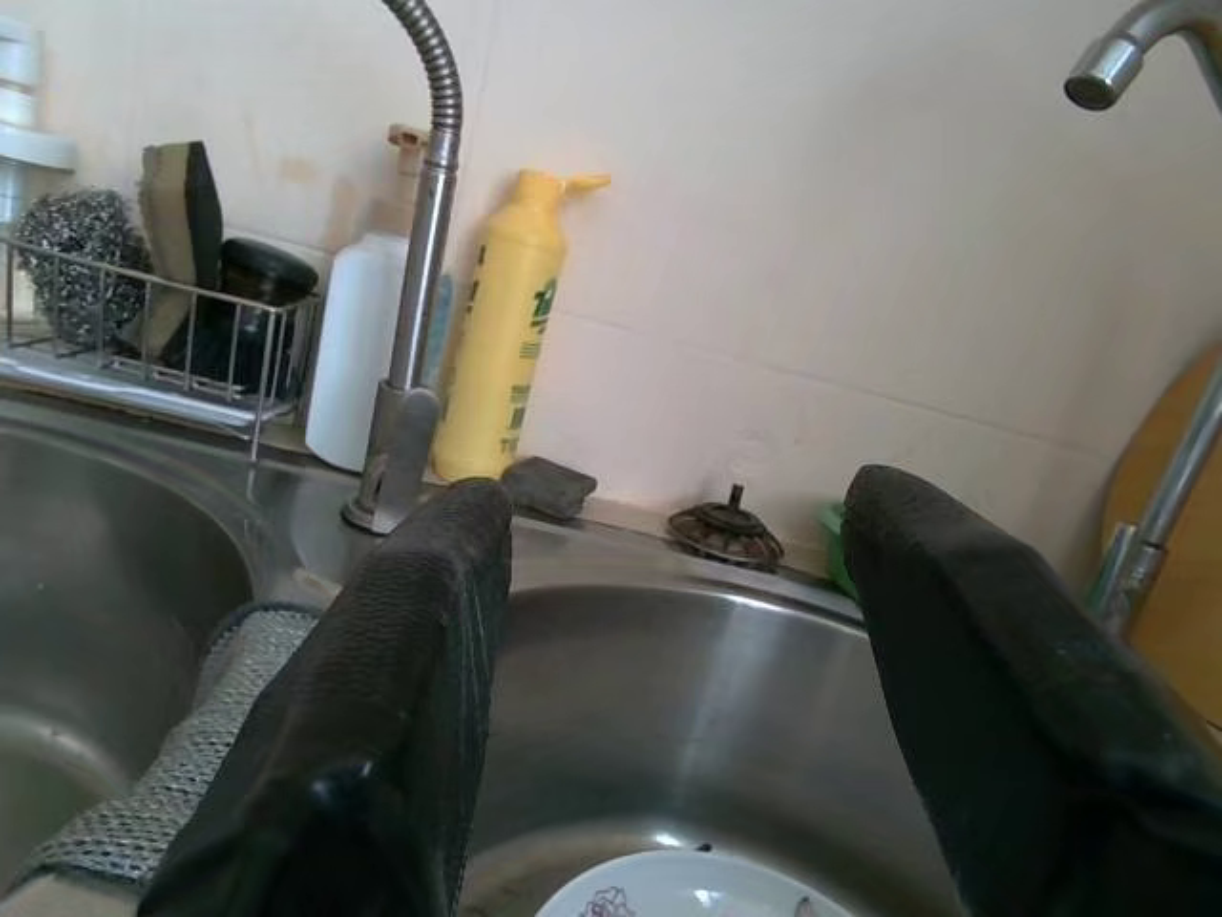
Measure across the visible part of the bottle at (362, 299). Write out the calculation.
Physical size ≈ 19.2 cm
Opposite edges: (334, 465), (393, 126)
Apparent size = sqrt((393 - 334)^2 + (465 - 126)^2) = 344 px
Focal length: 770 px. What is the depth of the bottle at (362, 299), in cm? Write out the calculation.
Depth = focal length * physical size / apparent size = 770 * 19.2 / 344 = 43.0 cm
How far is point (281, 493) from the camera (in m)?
0.41
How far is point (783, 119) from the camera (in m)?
0.48
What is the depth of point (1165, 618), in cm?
46.0
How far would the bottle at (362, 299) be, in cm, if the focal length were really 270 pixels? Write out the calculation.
Depth = focal length * physical size / apparent size = 270 * 19.2 / 344 = 15.1 cm
